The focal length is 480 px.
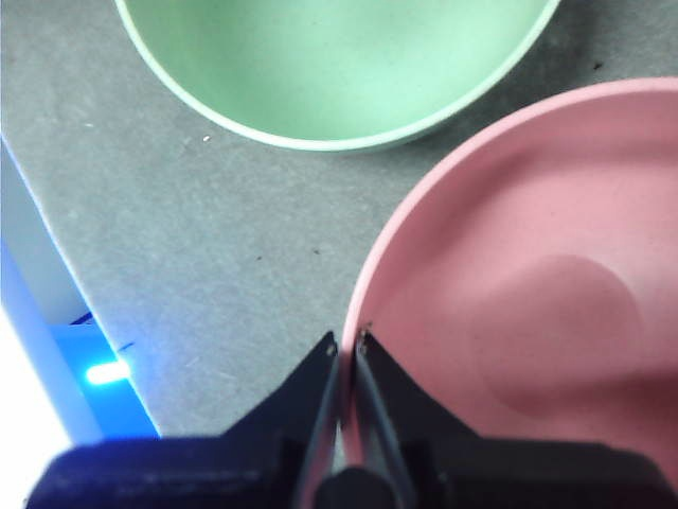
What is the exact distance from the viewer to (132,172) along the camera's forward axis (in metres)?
0.23

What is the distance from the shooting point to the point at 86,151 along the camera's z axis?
235mm

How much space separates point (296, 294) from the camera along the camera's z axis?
0.22m

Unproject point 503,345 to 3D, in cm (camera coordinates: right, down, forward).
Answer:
(5.6, 3.3, 17.2)

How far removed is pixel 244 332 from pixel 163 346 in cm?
4.0

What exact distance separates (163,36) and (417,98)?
100mm

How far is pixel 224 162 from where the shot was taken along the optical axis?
225 mm

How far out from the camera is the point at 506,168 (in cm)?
14.1

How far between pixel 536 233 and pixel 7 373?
0.26 metres

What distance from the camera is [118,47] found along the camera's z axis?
0.23m

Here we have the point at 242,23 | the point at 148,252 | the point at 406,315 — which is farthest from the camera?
the point at 148,252

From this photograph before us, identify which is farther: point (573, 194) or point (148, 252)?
point (148, 252)

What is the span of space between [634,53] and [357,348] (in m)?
0.18

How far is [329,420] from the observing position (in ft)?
0.33

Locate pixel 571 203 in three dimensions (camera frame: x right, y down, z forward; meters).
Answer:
(0.074, -0.017, 0.158)

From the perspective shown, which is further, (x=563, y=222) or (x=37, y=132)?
(x=37, y=132)

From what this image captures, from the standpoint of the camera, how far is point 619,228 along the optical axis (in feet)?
0.53

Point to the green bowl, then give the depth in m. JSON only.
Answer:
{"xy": [329, 64], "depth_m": 0.211}
